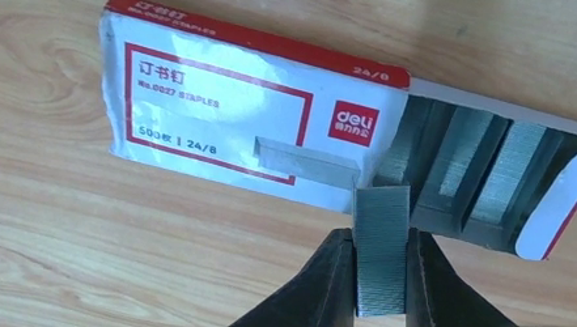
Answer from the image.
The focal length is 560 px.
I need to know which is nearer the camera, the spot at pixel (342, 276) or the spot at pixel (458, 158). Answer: the spot at pixel (342, 276)
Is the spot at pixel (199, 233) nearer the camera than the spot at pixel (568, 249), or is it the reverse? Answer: the spot at pixel (568, 249)
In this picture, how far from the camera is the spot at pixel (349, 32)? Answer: 12.8 centimetres
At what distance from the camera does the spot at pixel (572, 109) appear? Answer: 12.5 centimetres
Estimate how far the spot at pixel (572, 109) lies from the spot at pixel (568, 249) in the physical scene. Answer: 4.5 centimetres
